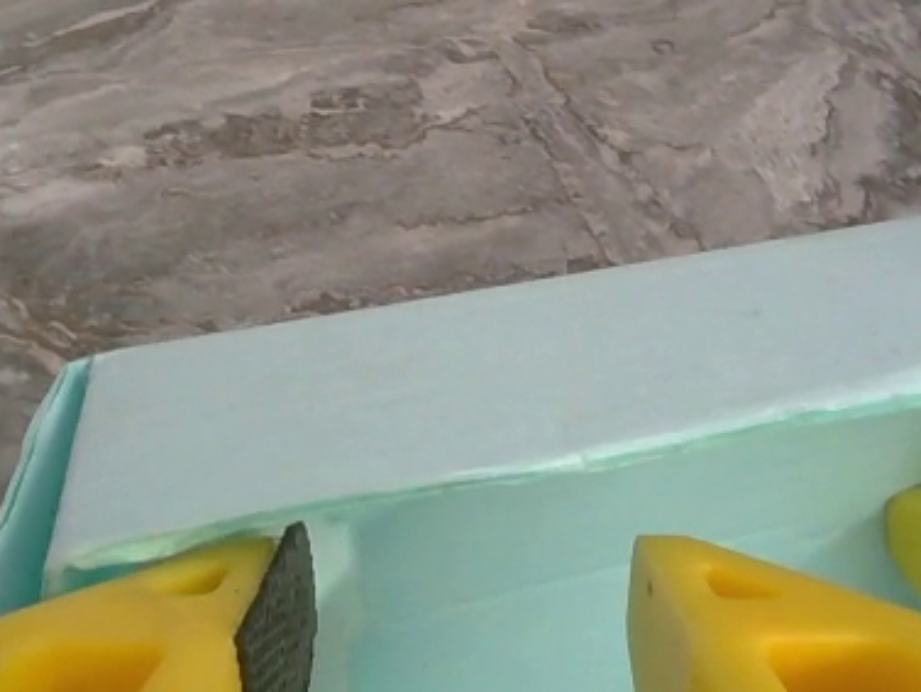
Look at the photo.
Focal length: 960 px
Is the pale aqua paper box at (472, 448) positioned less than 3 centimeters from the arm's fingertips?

yes

